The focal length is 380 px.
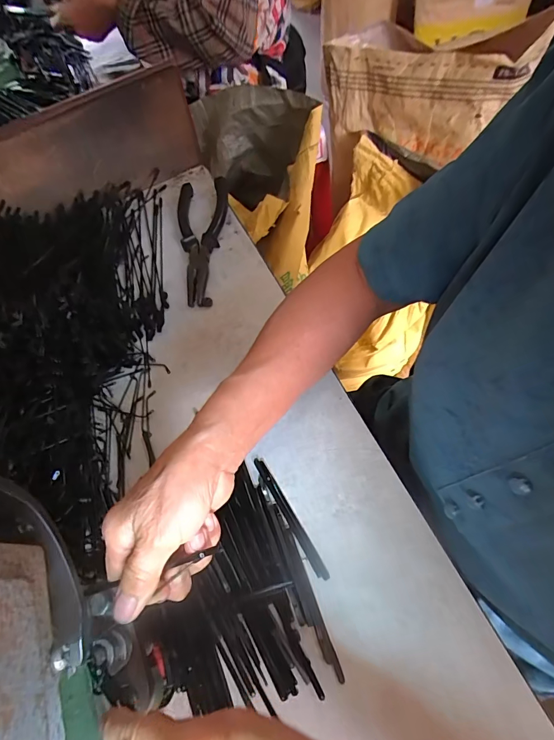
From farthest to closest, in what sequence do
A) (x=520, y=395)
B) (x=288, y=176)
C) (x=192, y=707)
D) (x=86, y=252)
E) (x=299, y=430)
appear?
(x=288, y=176) > (x=86, y=252) > (x=299, y=430) > (x=192, y=707) > (x=520, y=395)

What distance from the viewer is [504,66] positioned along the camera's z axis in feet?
2.215

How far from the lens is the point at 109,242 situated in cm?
44.2

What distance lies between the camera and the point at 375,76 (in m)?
0.784

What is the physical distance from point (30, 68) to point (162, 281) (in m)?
0.600

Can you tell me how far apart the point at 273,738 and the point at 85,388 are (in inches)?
11.38

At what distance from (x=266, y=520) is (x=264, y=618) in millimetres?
65

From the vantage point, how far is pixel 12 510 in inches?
7.56

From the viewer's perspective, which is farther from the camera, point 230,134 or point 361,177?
point 361,177

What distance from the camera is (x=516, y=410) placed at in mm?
207

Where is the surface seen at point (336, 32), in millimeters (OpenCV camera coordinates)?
(204, -1193, 1397)

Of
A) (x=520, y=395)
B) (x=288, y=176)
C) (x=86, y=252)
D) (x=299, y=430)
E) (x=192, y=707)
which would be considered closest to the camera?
(x=520, y=395)

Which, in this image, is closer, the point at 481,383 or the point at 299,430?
the point at 481,383

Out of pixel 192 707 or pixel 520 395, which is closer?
pixel 520 395

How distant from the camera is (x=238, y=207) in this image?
728 millimetres

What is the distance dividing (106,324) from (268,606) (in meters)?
0.290

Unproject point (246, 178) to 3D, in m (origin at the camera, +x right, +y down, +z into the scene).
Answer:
(-0.062, -0.362, 0.727)

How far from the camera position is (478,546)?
240mm

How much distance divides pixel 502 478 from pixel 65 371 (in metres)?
0.342

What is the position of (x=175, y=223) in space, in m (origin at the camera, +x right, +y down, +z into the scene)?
(-0.129, -0.182, 0.468)

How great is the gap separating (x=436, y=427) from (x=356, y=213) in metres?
0.672

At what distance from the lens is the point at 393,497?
11.58 inches

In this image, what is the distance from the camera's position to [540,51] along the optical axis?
0.690 meters
